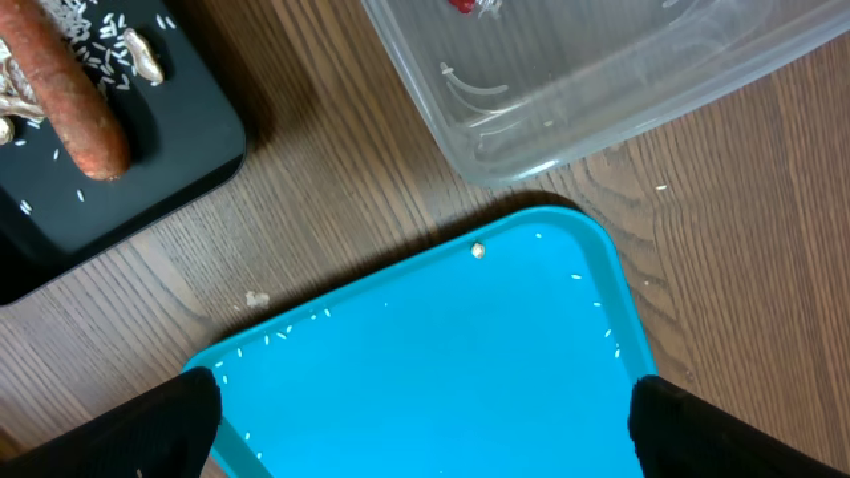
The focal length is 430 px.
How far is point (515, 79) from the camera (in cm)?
23.9
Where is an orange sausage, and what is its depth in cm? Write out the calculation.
Position in the image: (73, 98)
Opposite edges: (38, 101), (84, 73)
Apparent size = √((84 − 38)² + (101 − 73)²) = 54 px
Actual size ≈ 2.5 cm
Distance = focal length × actual size / apparent size = 430 × 2.5 / 54 = 19.9 cm
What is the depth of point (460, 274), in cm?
27.4
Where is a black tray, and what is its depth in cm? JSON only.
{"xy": [158, 173], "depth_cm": 24.8}
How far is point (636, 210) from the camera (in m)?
0.27
